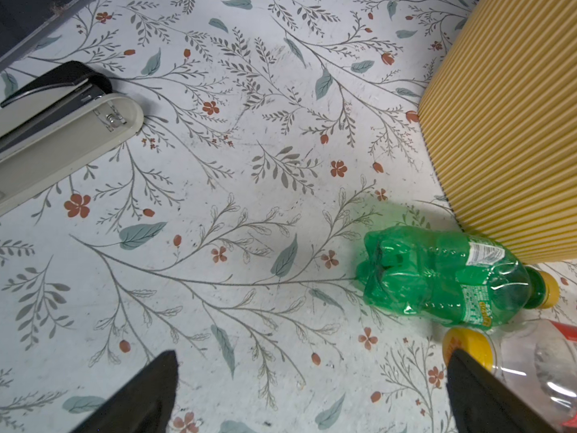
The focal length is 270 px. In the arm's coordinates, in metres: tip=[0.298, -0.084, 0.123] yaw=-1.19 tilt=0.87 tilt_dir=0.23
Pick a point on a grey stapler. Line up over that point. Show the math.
Grey stapler: pixel (18, 147)
Where the gripper would land: (280, 348)
Offset right in the picture ≈ -0.177 m
Offset up in the picture ≈ 0.114 m
Picture right, in the arm's axes = (cos(yaw), sin(yaw)) = (cos(-1.19), sin(-1.19)) = (0.372, -0.928)
Picture up, in the arm's axes = (-sin(yaw), cos(yaw)) = (0.928, 0.372)
Move = offset right * picture right + offset up * picture up = -0.177 * (0.372, -0.928) + 0.114 * (0.928, 0.372) = (0.040, 0.207) m
New position = tip + move = (0.298, -0.084) + (0.040, 0.207) = (0.338, 0.123) m
Distance to move = sqrt(0.040^2 + 0.207^2) = 0.211 m
Lined up already (within 0.02 m)? 0.211 >= 0.02, so no
